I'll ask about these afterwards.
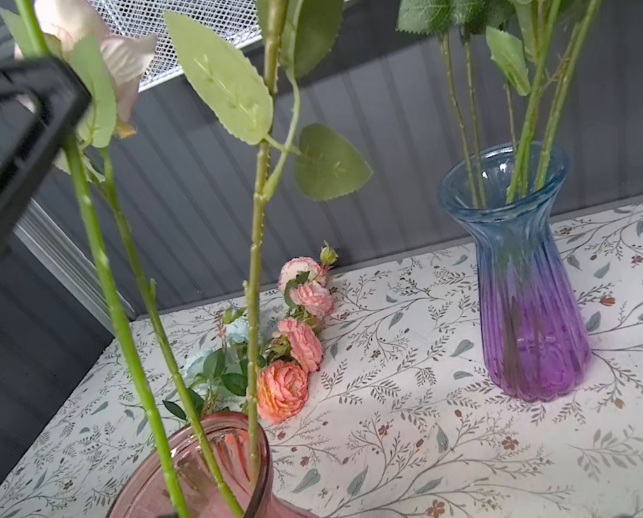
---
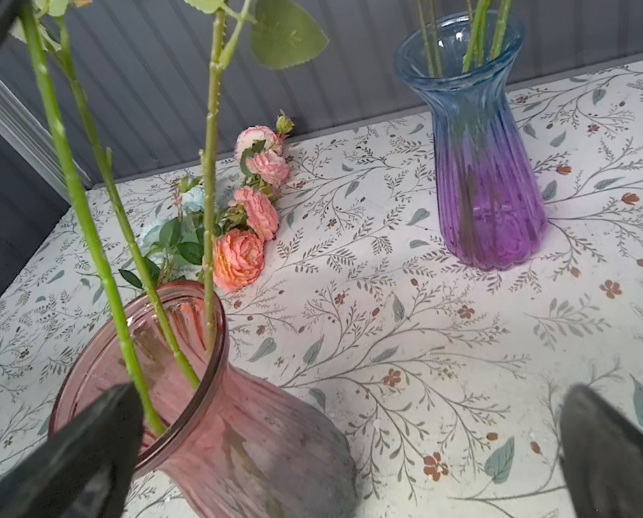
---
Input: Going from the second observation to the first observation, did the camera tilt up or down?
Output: up
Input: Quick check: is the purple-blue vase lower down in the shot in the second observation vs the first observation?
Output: no
